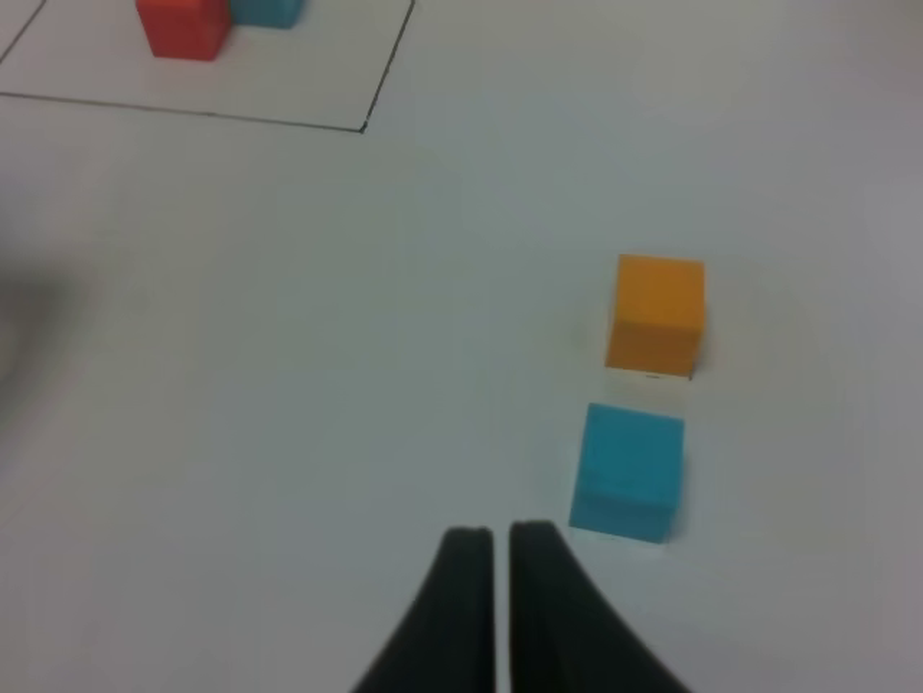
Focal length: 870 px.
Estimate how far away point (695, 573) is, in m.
0.364
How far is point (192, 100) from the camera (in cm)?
53.6
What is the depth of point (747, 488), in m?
0.387
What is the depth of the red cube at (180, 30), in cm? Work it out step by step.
Physical span ≈ 5.0 cm
Edges: (144, 30), (228, 30)
Span in the image = 228 − 144 = 84 px
Depth = focal length × physical span ÷ span in the image = 870 × 5.0 ÷ 84 = 51.8 cm
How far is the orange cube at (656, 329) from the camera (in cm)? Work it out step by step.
Physical span ≈ 5.4 cm
Edges: (651, 372), (665, 259)
Span in the image = √((665 − 651)² + (372 − 259)²) = 114 px
Depth = focal length × physical span ÷ span in the image = 870 × 5.4 ÷ 114 = 41.2 cm
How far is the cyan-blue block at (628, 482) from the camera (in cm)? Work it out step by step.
Physical span ≈ 5.2 cm
Edges: (619, 534), (641, 414)
Span in the image = √((641 − 619)² + (534 − 414)²) = 122 px
Depth = focal length × physical span ÷ span in the image = 870 × 5.2 ÷ 122 = 37.1 cm
